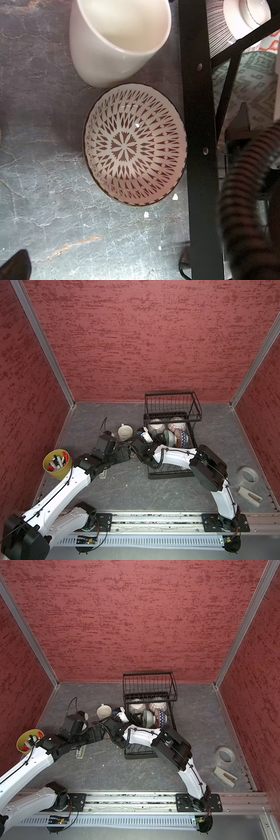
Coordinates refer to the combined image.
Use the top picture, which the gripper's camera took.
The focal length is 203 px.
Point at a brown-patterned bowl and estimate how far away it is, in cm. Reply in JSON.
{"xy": [135, 149], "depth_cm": 24.6}
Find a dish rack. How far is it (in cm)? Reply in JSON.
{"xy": [196, 59], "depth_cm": 24.8}
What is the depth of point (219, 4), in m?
0.263
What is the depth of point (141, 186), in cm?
22.4
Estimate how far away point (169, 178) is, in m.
0.219
